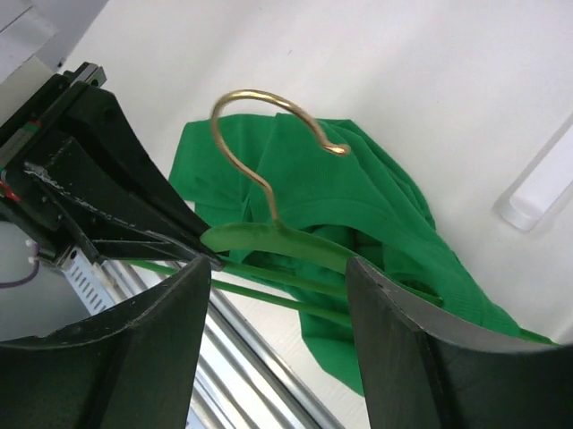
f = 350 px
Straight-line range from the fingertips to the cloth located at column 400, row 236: 0.160 m.
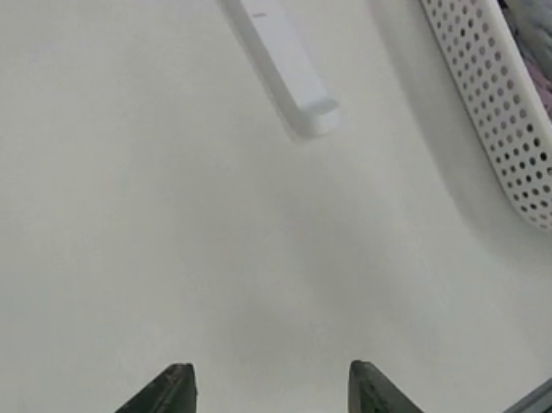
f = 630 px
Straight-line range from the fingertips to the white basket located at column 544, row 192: 0.391 m.
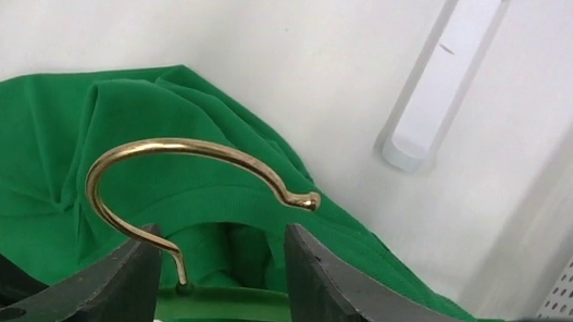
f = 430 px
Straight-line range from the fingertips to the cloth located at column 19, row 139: 0.267 m.
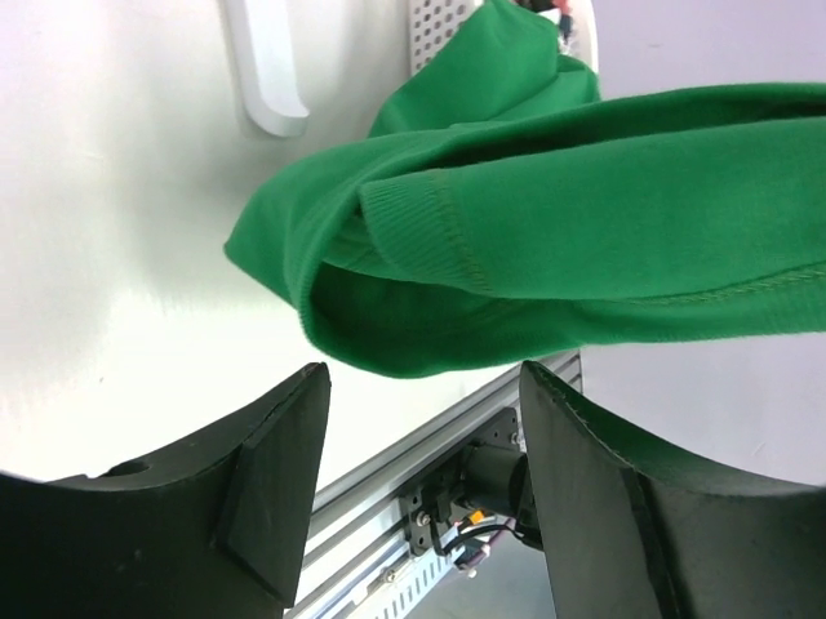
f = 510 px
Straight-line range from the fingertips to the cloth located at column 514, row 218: 0.055 m.
